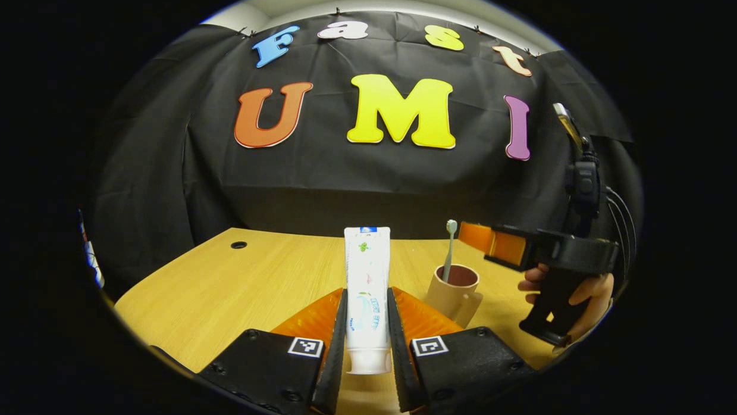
What is the true 3D distance from the surface at (447, 170) to the surface at (332, 76)? Approximately 21 in
Does the camera see the surface at (244, 212) at a greater distance than the surface at (316, 253)? Yes
Which is farther out, the surface at (290, 308) or the surface at (332, 76)? The surface at (332, 76)
I need the actual distance from the surface at (244, 212) to the surface at (316, 253), not the on-screen one. Approximately 13 in
Checking: how far is the surface at (447, 170) from my camera right now? Approximately 22 in
The surface at (346, 132) — depth? Approximately 21 in
